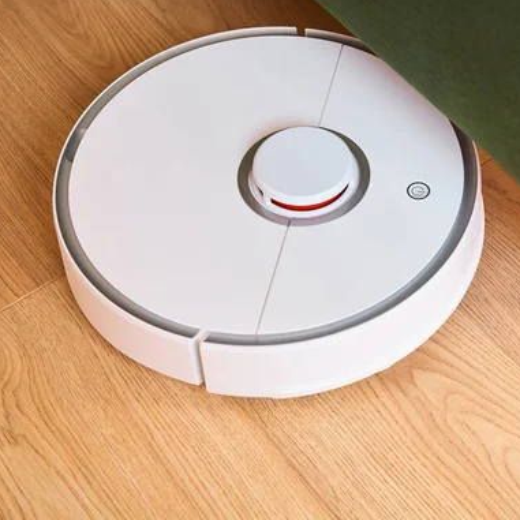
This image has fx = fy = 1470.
The estimated width of the robot vacuum cleaner is 0.35 m.
From the viewpoint of this photo, the robot vacuum cleaner is 1.20 m away.
